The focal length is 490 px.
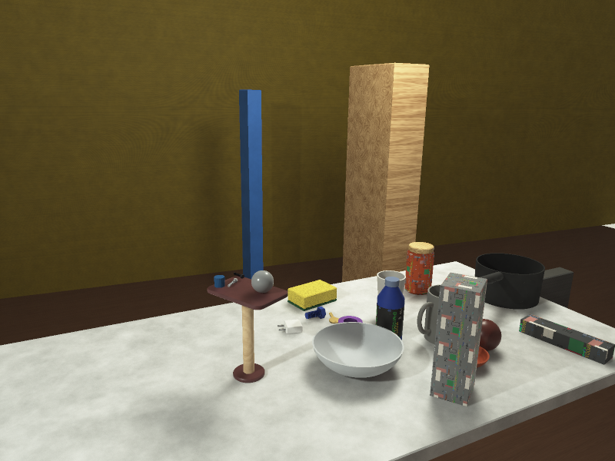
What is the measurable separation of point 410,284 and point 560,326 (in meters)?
0.377

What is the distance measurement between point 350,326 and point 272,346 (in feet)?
0.561

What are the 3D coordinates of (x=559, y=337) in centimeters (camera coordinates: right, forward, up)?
(54.3, 104.8, -23.1)

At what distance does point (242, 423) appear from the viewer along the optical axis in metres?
0.795

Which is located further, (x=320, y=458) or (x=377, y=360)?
(x=377, y=360)

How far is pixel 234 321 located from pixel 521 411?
2.069 ft

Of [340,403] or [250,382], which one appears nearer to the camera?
[340,403]

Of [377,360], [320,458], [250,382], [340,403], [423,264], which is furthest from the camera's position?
[423,264]

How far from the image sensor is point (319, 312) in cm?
116.5

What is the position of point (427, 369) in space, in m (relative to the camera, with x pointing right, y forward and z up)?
(0.236, 0.961, -0.274)

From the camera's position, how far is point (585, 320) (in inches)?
46.44

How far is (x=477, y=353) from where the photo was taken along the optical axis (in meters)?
0.869

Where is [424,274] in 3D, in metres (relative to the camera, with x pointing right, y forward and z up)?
(0.312, 1.295, -0.118)

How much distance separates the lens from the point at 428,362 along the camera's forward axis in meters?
0.986

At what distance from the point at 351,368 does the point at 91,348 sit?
55.1 cm

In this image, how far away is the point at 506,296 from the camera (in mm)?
1234

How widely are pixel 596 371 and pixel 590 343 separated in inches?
2.56

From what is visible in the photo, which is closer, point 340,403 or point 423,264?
point 340,403

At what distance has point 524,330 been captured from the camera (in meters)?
1.108

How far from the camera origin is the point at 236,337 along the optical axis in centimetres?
107.3

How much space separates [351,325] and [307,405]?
0.240 m

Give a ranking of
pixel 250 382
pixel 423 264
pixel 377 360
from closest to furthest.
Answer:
pixel 250 382
pixel 377 360
pixel 423 264

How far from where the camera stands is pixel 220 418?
2.647 ft
